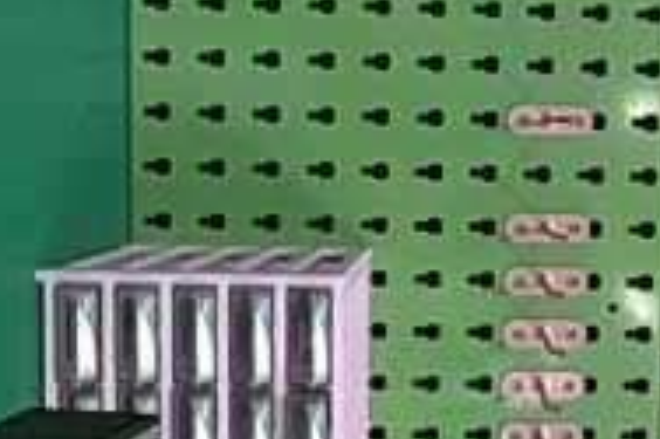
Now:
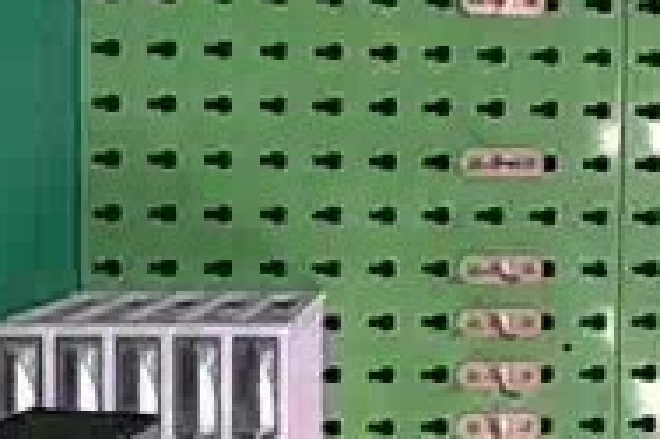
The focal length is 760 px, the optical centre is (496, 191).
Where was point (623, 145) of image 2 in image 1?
out of view
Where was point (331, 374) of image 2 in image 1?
[378, 329]
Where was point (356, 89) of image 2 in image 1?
[404, 45]
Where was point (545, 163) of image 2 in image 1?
[594, 121]
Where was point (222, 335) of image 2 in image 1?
[276, 285]
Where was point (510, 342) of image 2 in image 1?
[557, 300]
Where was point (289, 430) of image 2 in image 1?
[339, 382]
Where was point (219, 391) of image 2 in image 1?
[273, 340]
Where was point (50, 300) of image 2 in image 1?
[107, 250]
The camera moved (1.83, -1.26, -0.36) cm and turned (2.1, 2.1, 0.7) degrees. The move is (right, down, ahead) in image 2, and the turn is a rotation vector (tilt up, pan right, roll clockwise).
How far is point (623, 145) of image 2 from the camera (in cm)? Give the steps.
Same point in image 1: out of view, so can't triangulate
Depth by eye ~ 71.2 cm
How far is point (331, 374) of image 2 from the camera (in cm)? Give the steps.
Same point in image 1: (378, 329)
Lens distortion: small
Without the rotation = (378, 329) rotated by (-2.1, -2.1, -0.7) degrees = (350, 361)
Shift in x = 350 - 331 = 19 px
Pixels from centre = 350 - 496 = -146 px
Depth = (focal length * move right - pixels from centre * move ahead) / shift = (760 * 1.83 - (-146) * (-0.36)) / 19 = (1390.8 - 52.56) / 19 = 1338.24 / 19 = 70.4 cm
